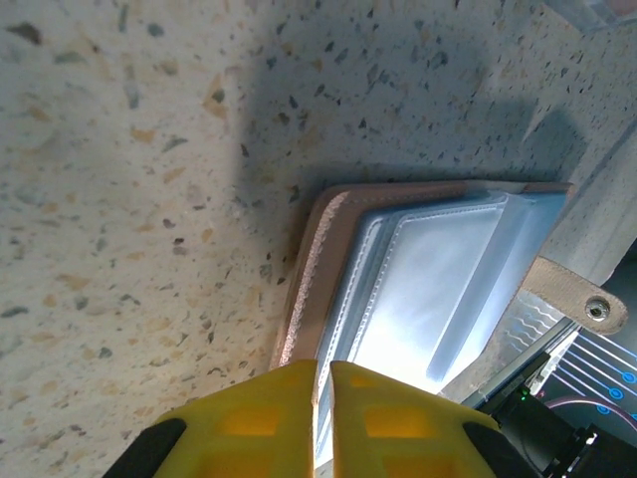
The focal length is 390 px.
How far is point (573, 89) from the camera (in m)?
0.139
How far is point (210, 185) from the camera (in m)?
0.064
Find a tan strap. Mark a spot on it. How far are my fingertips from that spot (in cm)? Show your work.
Where the fingertips would meet: pixel (323, 380), depth ≈ 9.3 cm
Tan strap: pixel (595, 309), depth ≈ 18.1 cm
Forward = object depth - fingertip depth = 18.1 - 9.3 = 8.8 cm
Right of the fingertips ≈ 12.9 cm
Down from the fingertips ≈ -0.1 cm
Total distance = √(forward² + right² + down²) = √(8.8² + 12.9² + (-0.1)²) = 15.6 cm
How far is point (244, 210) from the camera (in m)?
0.071
